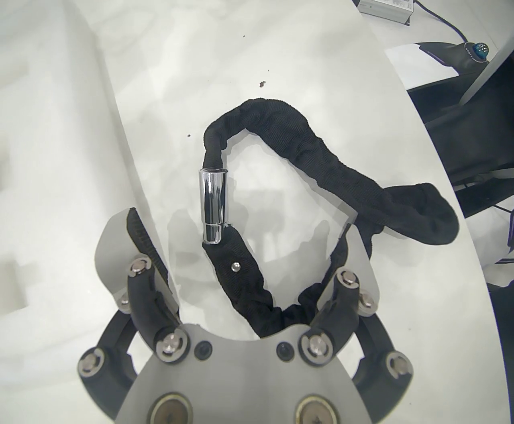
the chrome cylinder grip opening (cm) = 1.7
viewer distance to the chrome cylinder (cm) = 12.3
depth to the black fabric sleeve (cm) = 14.0
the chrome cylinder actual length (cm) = 5.0
